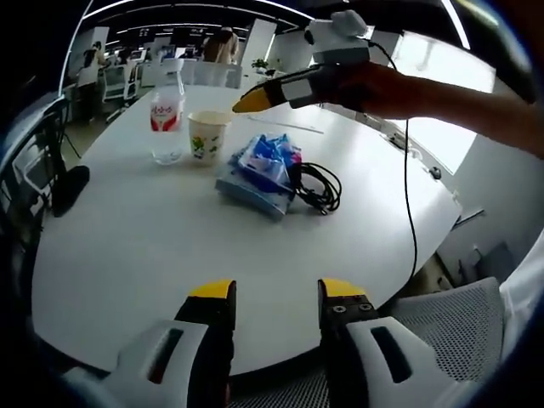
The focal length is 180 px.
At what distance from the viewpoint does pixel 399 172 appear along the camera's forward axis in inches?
25.53

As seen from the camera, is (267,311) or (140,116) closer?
(267,311)

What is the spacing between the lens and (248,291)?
0.162 metres

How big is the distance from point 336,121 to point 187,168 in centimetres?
92.5

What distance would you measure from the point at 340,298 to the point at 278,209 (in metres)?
0.158

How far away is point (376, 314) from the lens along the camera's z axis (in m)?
0.066

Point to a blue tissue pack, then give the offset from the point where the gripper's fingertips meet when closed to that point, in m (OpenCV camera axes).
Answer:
[258,175], offset (-0.026, -0.092, 0.144)

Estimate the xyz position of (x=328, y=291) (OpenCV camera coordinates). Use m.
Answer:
(0.030, 0.052, 0.094)

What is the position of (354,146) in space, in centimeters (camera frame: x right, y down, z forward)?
(31.4, -23.0, 65.9)

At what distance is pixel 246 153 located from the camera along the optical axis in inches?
11.38

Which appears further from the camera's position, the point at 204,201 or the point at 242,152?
the point at 242,152

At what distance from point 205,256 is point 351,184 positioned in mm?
349

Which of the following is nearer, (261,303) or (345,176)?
(261,303)

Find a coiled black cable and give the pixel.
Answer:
(317, 188)

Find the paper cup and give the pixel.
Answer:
[208, 137]

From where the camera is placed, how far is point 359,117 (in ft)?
7.299

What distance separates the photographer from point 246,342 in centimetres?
12.3

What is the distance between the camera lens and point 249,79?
9.033 ft

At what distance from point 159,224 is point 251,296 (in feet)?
0.439

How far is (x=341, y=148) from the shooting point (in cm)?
57.3

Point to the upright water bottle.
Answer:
(167, 114)
